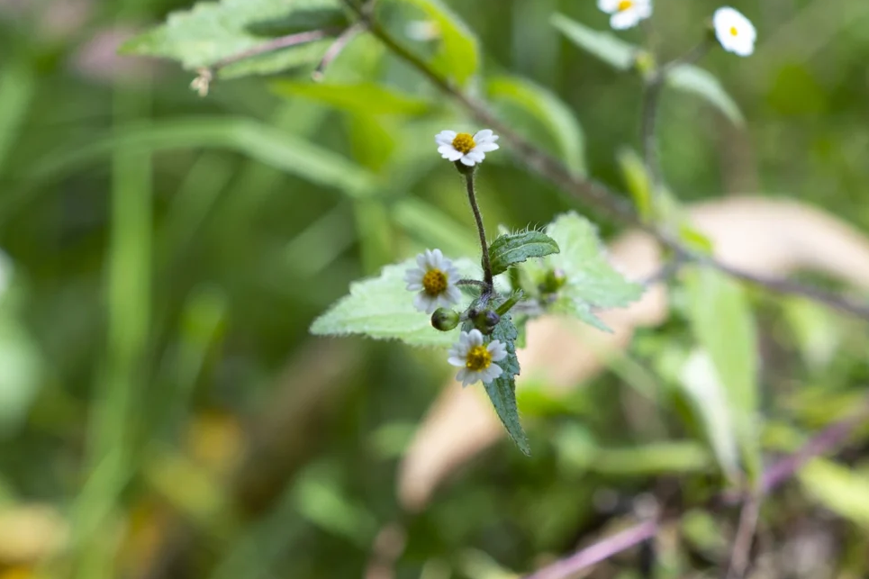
Q1. Estimate how far the dry brown leaf at (640, 255) lies from the blade of grass at (120, 262) in the physical scene. (Unit: centimetres) Digits only.
A1. 13.8

Q2. Say the depth of the dry brown leaf at (640, 255). (Unit: centimetres) Digits only.
A2. 50.6

